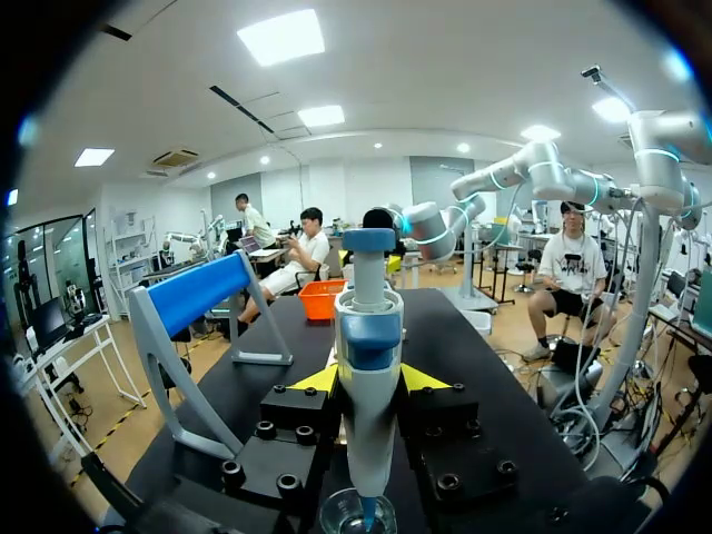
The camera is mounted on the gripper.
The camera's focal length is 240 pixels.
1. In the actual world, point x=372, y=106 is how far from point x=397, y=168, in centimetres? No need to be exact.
267 cm
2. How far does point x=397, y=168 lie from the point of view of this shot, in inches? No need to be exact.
203 in
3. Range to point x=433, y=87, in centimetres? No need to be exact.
202 cm
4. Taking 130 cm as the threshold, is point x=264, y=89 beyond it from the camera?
Yes
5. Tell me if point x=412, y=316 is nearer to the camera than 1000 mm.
Yes
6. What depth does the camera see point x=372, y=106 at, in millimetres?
2584 mm
